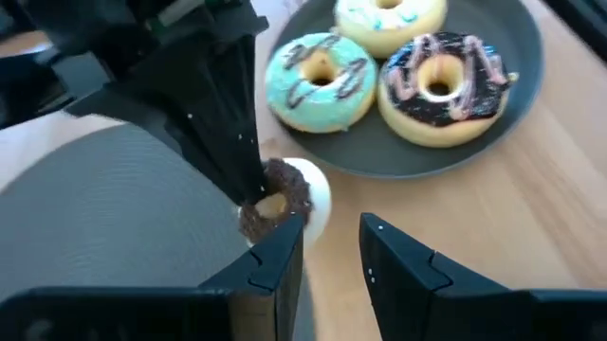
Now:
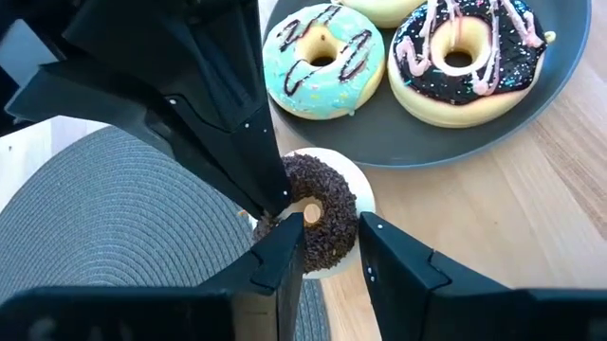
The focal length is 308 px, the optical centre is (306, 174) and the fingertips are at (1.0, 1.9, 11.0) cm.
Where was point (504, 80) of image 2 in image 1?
[475, 109]
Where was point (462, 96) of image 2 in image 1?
[440, 119]
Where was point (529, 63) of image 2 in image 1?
[496, 97]
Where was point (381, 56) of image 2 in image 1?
[374, 81]
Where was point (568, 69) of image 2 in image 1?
[527, 104]
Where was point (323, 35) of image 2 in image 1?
[323, 59]
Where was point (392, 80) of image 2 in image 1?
[381, 102]
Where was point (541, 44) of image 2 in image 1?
[505, 82]
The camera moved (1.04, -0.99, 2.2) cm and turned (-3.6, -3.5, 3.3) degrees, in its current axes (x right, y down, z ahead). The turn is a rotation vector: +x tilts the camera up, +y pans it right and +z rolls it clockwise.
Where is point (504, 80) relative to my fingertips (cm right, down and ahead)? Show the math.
Match in image 1: (475, 109)
Lens distortion: small
Corrected for the turn = (475, 109) rotated by (3.6, 3.5, -3.3) degrees = (499, 75)
Disparity in x = 499 - 504 = -5 px, too small to triangulate
Depth ≈ 16.2 cm
Right of the camera = (x - centre x) * depth / focal length = (504 - 306) * 16.2 / 308 = 10.4 cm
Down from the camera = (y - centre y) * depth / focal length = (80 - 174) * 16.2 / 308 = -4.9 cm
From the fingertips = (right, down, depth) - fingertips = (10.4, -4.9, 16.2) - (1.0, 1.9, 11.0) = (9.4, -6.8, 5.2) cm
Between the fingers? no
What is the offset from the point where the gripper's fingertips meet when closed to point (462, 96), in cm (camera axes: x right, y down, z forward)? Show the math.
Match in image 1: (440, 119)
Lens distortion: small
Corrected for the turn = (440, 119) rotated by (3.6, 3.5, -3.3) degrees = (461, 88)
Disparity in y = 88 - 96 = -8 px, too small to triangulate
Depth ≈ 16.7 cm
Right of the camera = (x - centre x) * depth / focal length = (462 - 306) * 16.7 / 308 = 8.5 cm
Down from the camera = (y - centre y) * depth / focal length = (96 - 174) * 16.7 / 308 = -4.2 cm
From the fingertips = (right, down, depth) - fingertips = (8.5, -4.2, 16.7) - (1.0, 1.9, 11.0) = (7.5, -6.1, 5.7) cm
Between the fingers? no
